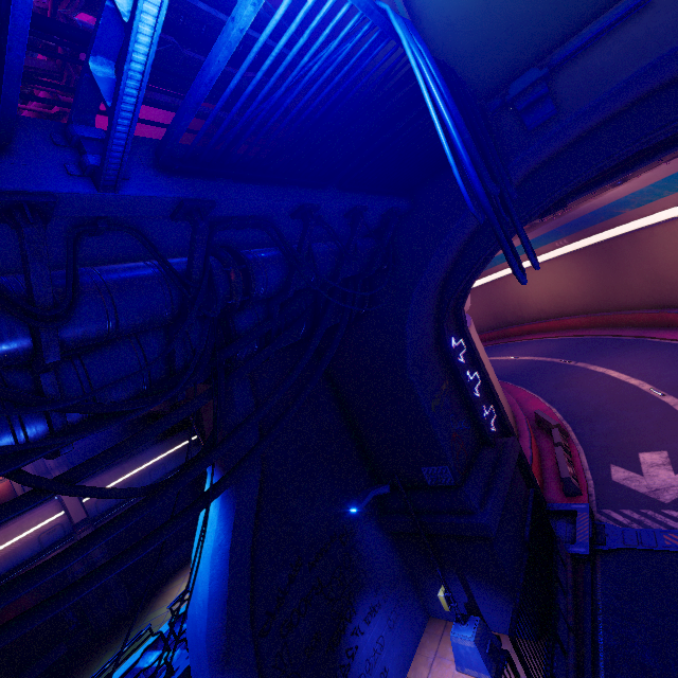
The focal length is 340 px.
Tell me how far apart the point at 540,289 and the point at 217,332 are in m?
40.5

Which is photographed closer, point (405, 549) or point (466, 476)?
point (466, 476)

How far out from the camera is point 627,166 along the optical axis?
9805mm

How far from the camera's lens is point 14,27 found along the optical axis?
72.3 inches

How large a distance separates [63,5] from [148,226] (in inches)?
200

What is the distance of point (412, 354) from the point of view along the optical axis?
9969 mm

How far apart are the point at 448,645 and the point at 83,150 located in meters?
14.3

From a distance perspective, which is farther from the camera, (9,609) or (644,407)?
(644,407)

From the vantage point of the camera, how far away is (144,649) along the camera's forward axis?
7.45 meters

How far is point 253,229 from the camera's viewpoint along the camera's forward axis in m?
5.41

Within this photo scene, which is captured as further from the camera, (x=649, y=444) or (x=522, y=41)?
(x=649, y=444)

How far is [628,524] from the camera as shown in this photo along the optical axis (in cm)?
1174

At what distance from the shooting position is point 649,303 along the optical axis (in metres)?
26.7

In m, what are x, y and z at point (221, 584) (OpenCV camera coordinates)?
(-2.45, 5.12, 7.08)

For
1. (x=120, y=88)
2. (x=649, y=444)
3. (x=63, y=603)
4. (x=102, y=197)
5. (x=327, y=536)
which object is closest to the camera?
(x=120, y=88)

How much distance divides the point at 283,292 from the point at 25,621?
487 centimetres

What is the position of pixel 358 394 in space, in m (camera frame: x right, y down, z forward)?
(0.64, 1.82, 11.07)

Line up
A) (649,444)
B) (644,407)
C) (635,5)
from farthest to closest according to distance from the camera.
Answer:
(644,407) > (649,444) > (635,5)

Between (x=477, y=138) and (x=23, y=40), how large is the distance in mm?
4116

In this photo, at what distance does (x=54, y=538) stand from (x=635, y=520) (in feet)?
63.2

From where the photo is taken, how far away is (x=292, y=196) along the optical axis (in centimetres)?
492

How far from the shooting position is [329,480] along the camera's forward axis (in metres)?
10.3

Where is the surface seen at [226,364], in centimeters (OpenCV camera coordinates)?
(-202, 46, 607)
